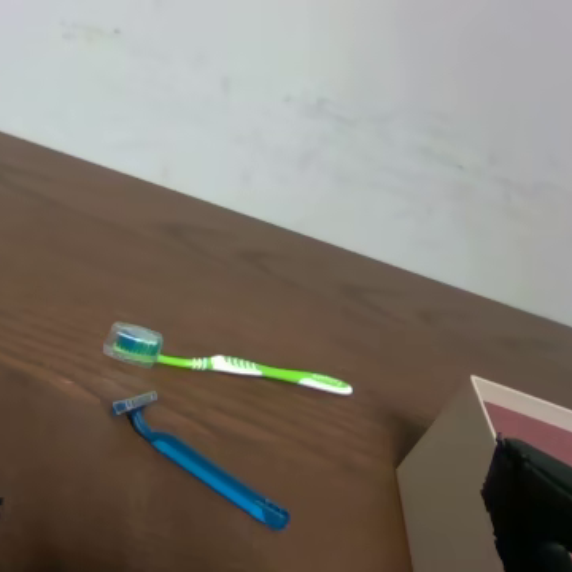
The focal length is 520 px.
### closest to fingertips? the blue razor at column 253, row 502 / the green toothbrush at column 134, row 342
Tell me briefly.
That would be the blue razor.

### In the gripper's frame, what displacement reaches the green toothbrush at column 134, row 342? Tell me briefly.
You'd move 2.5 inches left, 4.4 inches down and 8.6 inches forward.

